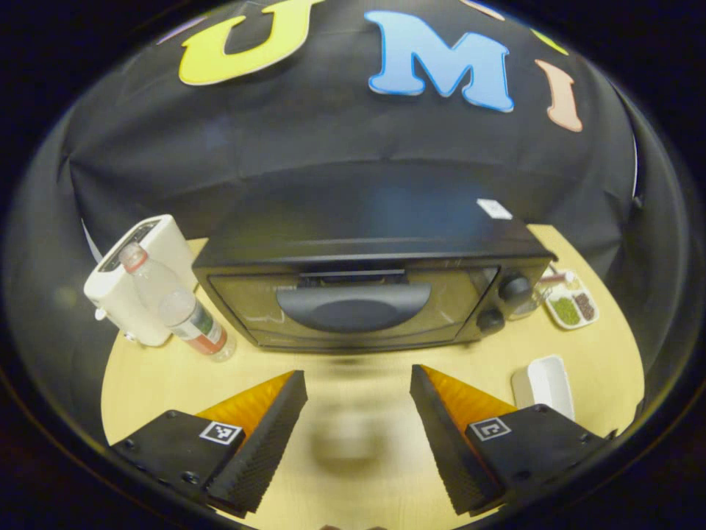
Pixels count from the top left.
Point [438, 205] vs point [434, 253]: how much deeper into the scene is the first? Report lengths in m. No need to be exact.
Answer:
roughly 0.06 metres
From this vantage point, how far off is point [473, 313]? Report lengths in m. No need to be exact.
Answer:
roughly 0.20 metres
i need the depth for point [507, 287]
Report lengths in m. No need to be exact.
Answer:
roughly 0.16 metres
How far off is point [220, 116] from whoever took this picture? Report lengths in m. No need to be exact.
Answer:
roughly 0.36 metres
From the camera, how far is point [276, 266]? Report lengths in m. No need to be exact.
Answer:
roughly 0.15 metres
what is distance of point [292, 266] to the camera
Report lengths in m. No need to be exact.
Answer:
roughly 0.15 metres
